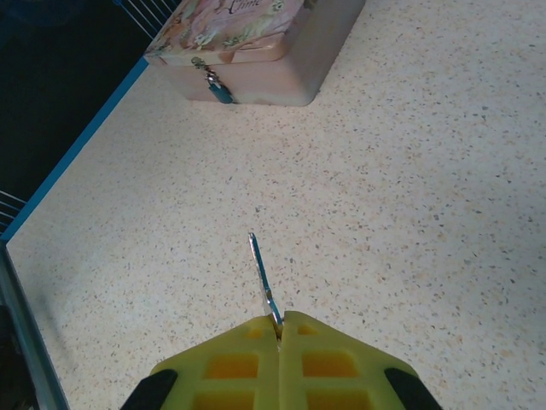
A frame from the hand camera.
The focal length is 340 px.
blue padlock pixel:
(x=220, y=88)
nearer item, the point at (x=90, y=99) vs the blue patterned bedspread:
no blue patterned bedspread in this image
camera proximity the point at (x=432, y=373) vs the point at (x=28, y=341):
the point at (x=432, y=373)
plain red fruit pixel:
not in frame
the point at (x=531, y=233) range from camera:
0.22 m
